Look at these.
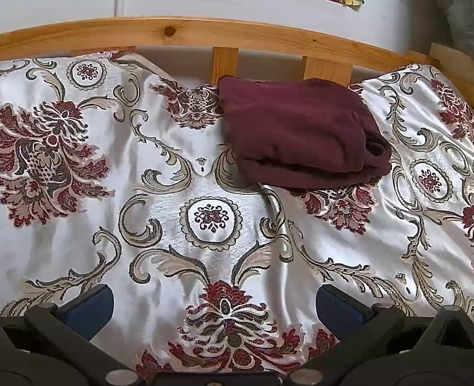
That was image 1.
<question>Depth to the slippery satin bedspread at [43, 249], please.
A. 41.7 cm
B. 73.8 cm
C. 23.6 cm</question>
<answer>C.</answer>
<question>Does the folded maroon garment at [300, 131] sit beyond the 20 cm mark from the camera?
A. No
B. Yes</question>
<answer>B.</answer>
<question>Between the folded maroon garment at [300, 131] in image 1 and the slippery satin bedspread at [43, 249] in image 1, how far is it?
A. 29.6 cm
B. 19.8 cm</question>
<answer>A.</answer>
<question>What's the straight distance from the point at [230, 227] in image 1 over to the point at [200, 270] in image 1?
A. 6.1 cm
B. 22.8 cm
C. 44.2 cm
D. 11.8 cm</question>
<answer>A.</answer>
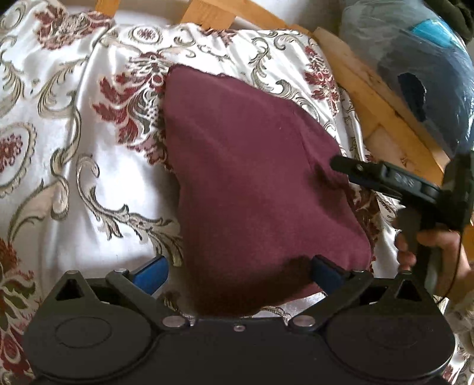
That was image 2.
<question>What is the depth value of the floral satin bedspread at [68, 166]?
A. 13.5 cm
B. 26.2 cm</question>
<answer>A.</answer>
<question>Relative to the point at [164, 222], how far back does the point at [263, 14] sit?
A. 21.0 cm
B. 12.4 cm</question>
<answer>A.</answer>
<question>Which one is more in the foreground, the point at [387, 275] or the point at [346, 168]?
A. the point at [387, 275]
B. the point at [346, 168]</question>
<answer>B.</answer>
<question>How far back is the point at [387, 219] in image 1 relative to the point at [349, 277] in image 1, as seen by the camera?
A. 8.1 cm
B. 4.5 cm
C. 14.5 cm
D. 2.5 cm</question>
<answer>A.</answer>
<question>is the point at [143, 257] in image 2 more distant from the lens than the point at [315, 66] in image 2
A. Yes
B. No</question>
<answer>B.</answer>
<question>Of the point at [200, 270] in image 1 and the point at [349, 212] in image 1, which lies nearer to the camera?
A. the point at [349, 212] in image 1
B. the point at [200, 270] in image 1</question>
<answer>B.</answer>
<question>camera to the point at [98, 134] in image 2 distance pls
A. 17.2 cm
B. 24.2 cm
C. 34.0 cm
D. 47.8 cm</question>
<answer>A.</answer>
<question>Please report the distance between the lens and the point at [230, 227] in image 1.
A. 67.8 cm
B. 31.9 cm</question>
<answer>B.</answer>
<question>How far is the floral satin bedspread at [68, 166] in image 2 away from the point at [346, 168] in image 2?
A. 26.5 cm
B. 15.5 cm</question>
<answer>A.</answer>
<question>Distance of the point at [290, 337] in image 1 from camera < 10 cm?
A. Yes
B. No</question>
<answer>B.</answer>
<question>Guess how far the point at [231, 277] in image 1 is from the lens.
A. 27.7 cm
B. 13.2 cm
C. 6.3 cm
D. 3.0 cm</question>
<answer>A.</answer>
